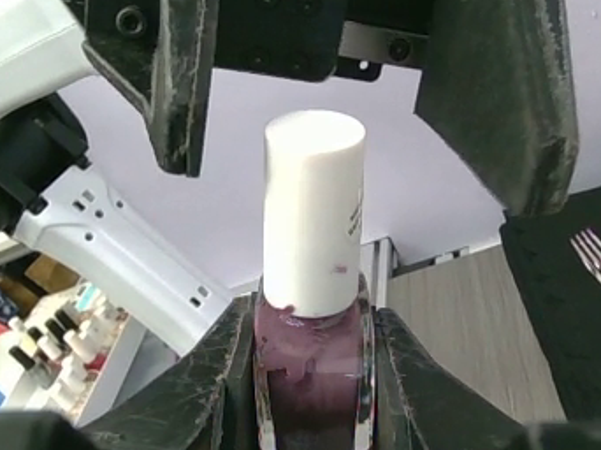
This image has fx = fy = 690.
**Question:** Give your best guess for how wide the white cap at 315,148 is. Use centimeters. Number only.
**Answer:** 1.5

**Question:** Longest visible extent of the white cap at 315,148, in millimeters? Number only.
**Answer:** 33

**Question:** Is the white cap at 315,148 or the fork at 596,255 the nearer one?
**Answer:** white cap

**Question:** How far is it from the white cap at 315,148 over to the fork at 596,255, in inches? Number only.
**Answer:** 23.3

